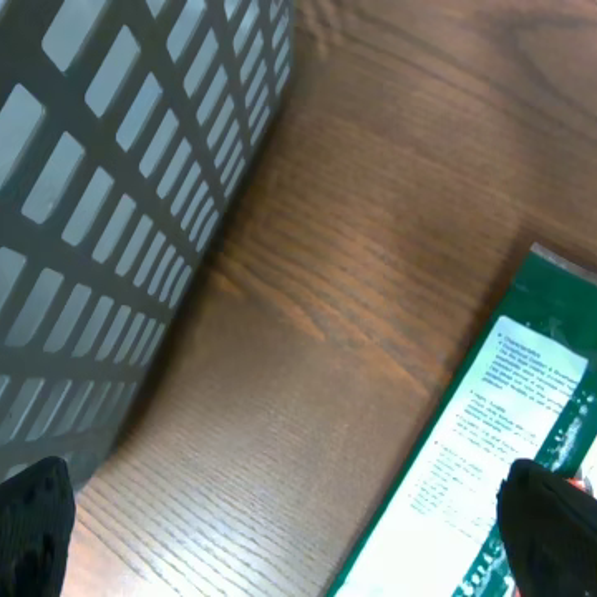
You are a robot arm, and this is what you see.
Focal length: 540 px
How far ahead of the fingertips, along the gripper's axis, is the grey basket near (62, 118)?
About 9.0 centimetres, forward only.

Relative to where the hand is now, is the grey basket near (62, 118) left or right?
Confirmed: left.

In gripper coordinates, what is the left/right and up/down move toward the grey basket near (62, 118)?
Shift 6.2 centimetres to the left and 5.1 centimetres up.

